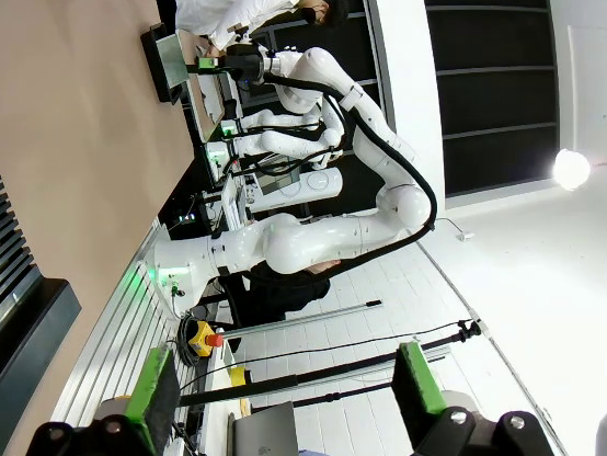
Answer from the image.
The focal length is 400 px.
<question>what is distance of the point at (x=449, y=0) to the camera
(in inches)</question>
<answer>168.9 inches</answer>
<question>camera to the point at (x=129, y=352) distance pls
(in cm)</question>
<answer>72.4 centimeters</answer>
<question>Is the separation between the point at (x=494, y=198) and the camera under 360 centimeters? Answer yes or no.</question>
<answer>no</answer>
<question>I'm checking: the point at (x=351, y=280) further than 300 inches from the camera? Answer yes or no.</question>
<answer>no</answer>
